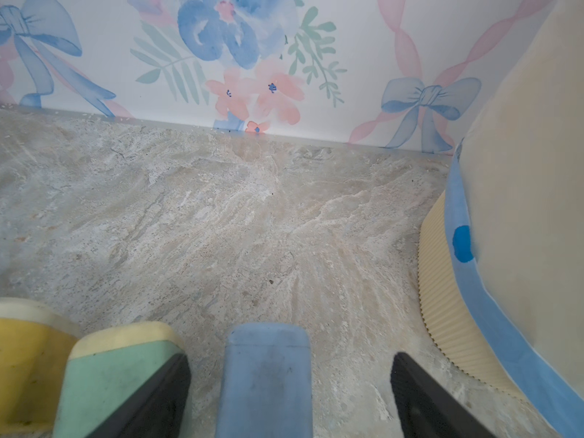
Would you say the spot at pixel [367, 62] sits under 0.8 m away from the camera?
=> Yes
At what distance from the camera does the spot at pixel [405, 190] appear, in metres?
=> Approx. 0.359 m
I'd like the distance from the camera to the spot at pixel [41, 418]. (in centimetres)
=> Approx. 14.6 cm
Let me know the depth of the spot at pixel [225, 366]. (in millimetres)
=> Approx. 144 mm
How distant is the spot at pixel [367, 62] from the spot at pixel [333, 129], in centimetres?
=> Approx. 10.2 cm
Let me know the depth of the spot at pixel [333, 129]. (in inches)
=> Approx. 16.4 in
